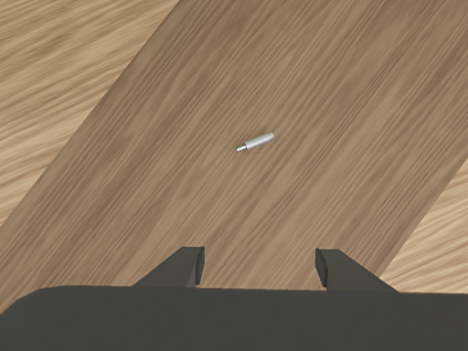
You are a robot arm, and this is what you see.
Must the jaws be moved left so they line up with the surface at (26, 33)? Yes
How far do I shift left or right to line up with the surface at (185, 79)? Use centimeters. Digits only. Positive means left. 7
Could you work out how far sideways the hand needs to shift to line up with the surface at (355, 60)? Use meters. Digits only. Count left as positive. -0.11
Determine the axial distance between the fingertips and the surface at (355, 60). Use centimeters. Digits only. 34
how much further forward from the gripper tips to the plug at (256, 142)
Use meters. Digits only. 0.30
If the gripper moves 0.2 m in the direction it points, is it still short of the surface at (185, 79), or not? Yes
